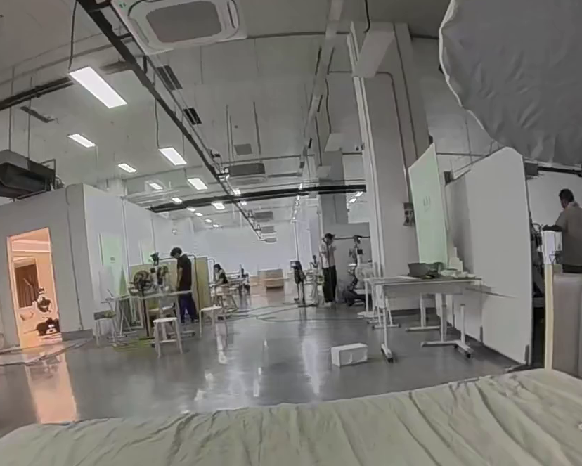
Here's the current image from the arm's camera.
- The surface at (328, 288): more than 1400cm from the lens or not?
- nope
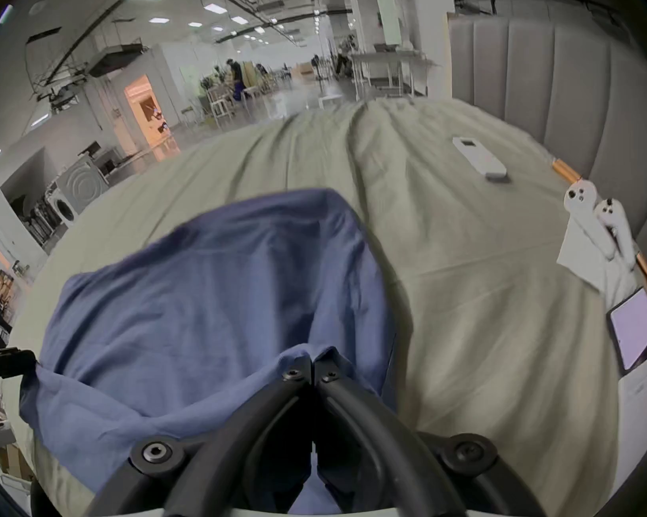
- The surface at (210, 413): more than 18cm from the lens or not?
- nope
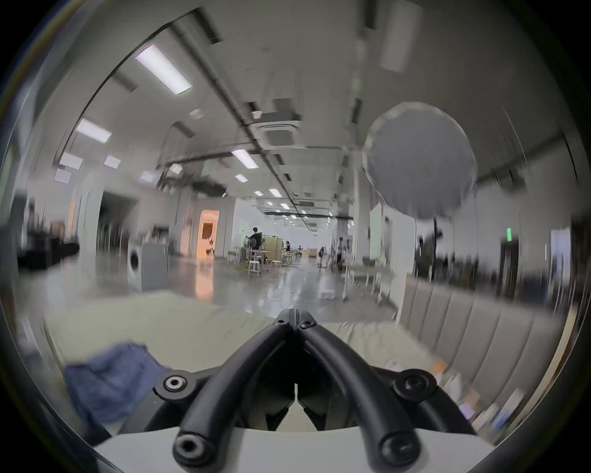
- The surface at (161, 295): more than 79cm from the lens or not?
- yep
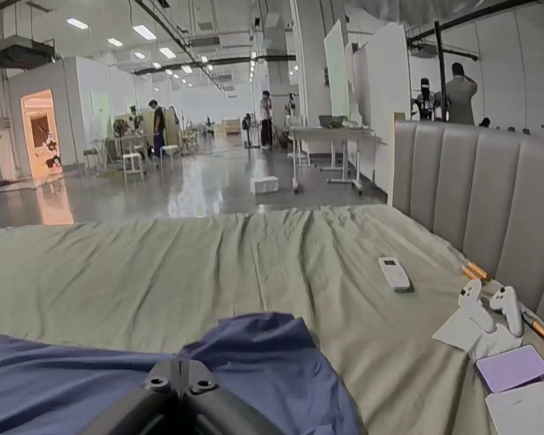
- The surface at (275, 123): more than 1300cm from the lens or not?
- nope
